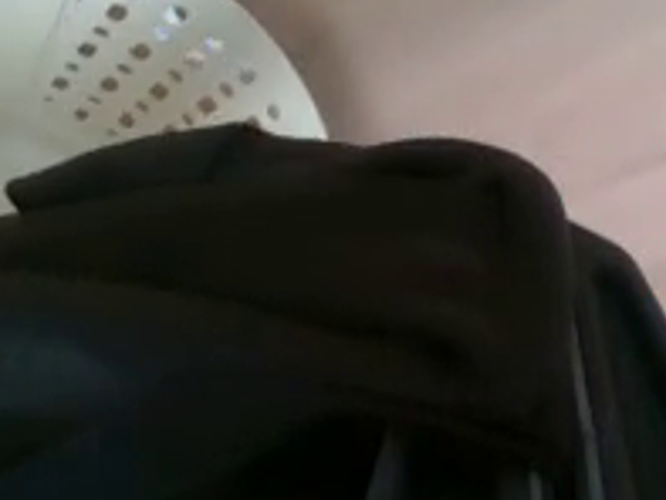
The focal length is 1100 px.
From point (45, 5), how far is point (593, 99) (cm)? Roughly is fine. Spell it out.
Answer: forty-eight centimetres
Can you estimate how far point (562, 82) is from point (255, 5) (cm)? Roughly is fine. Spell it out.
Answer: thirty-five centimetres
Compute the depth of point (255, 5) in camera coordinates. Report lengths in cm. Roughly is fine. Spell it out.
Answer: one hundred eighteen centimetres
Range to point (380, 21) (cm)? Roughly is fine. Spell it out.
Answer: one hundred nine centimetres
What's the distance to point (45, 5) from the camera position (cm)? Roughly is fine. Spell it out.
Answer: eighty-seven centimetres
I'd like the distance from the camera to point (593, 99). Report lengths in cm. Roughly is fine. Spell it out.
Answer: one hundred centimetres
please estimate depth for point (549, 89)
Report lengths in cm. Roughly is fine. Spell it out.
Answer: one hundred two centimetres
